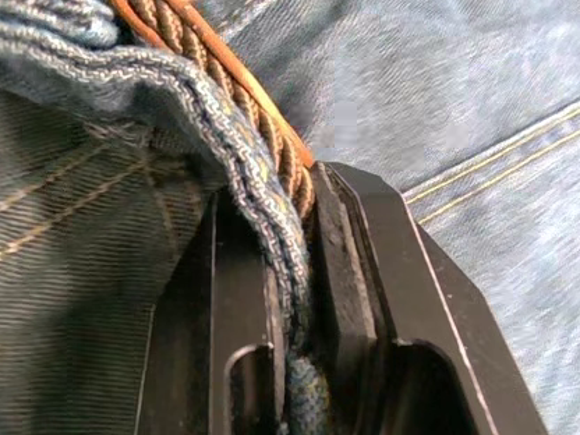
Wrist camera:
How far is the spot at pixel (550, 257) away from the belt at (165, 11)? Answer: 11.9 centimetres
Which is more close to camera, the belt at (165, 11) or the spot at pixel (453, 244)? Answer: the belt at (165, 11)
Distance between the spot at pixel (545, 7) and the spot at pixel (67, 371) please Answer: 16.5 centimetres
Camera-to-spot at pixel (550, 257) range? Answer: 15.2 centimetres
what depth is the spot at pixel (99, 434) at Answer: 9.2 centimetres
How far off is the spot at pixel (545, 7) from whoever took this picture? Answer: 17.0 centimetres
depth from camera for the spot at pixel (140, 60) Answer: 7.5 centimetres
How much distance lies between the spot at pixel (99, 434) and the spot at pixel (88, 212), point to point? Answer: 3.9 centimetres
